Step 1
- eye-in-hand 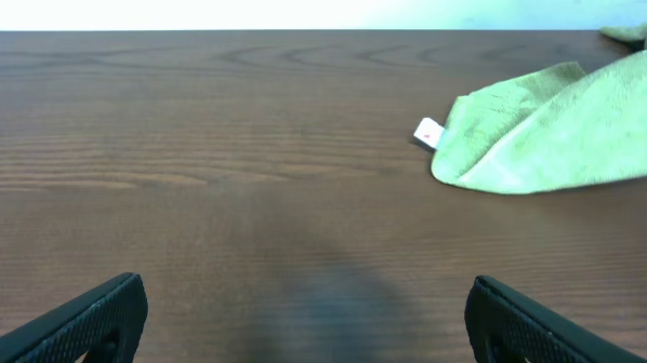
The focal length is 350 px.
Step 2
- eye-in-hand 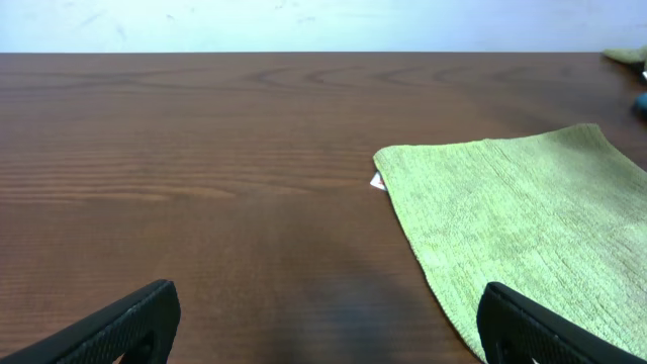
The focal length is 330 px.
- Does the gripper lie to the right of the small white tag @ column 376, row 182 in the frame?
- nope
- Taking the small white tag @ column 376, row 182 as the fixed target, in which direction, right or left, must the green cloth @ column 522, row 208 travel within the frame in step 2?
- left
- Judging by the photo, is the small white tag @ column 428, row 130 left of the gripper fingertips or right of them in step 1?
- right
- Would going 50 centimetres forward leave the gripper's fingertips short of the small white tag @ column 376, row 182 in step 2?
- nope
